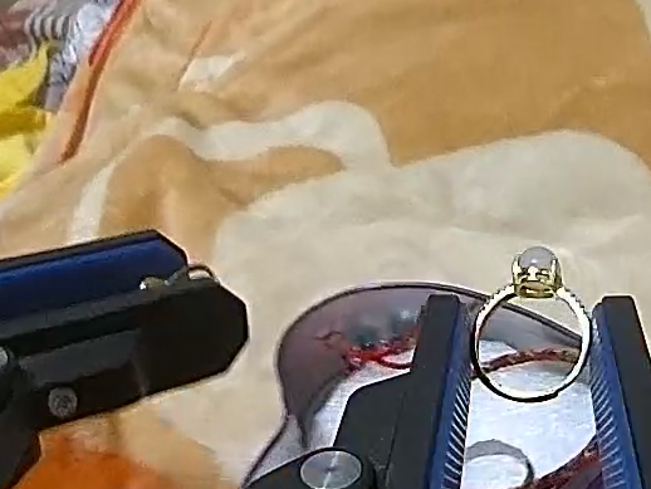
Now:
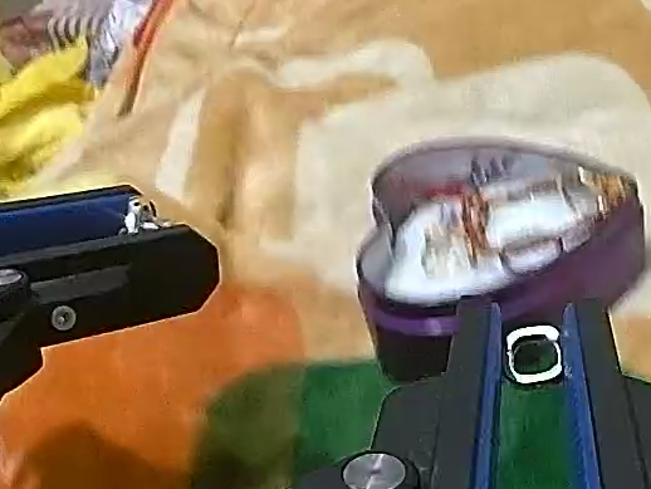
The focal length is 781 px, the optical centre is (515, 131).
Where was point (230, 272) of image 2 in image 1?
[120, 437]
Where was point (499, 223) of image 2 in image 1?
hidden
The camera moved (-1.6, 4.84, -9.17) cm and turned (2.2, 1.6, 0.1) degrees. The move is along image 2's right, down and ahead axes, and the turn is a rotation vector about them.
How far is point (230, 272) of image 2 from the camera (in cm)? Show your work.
Same point in image 1: (120, 437)
Lens distortion: too large to triangulate
Depth ≈ 29.3 cm
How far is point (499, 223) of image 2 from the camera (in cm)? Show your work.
Same point in image 1: hidden, so can't triangulate
Depth ≈ 27.7 cm
